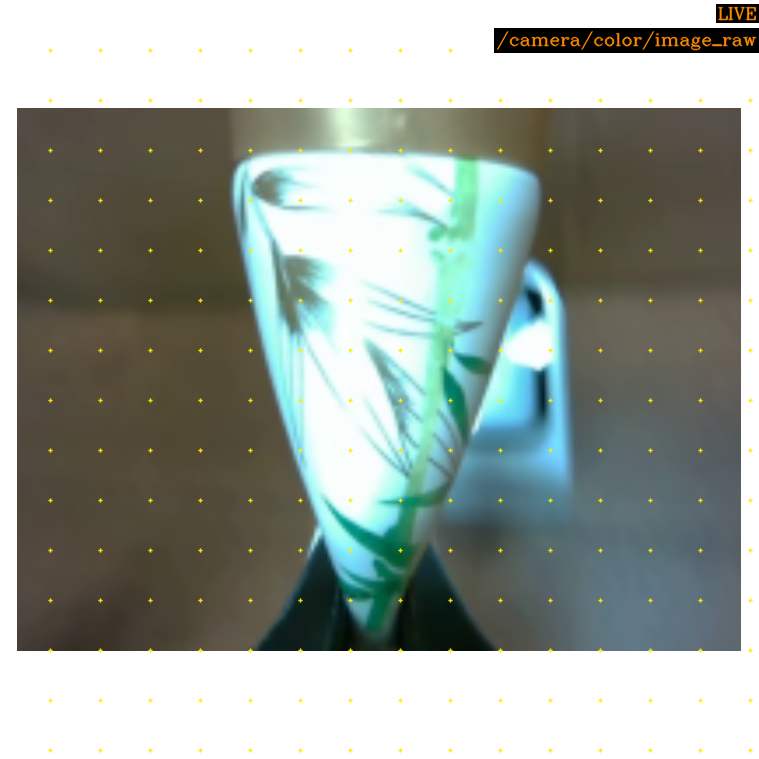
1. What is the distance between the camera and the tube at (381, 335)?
65 mm
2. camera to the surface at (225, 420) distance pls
369 mm
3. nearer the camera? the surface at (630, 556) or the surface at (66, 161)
The surface at (630, 556)
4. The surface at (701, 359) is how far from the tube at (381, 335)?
295 mm
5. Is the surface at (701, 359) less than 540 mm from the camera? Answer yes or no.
Yes
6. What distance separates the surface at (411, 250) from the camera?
63 mm
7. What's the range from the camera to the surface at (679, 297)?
310 mm
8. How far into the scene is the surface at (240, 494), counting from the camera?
338 mm
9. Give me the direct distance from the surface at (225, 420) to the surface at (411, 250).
332 mm
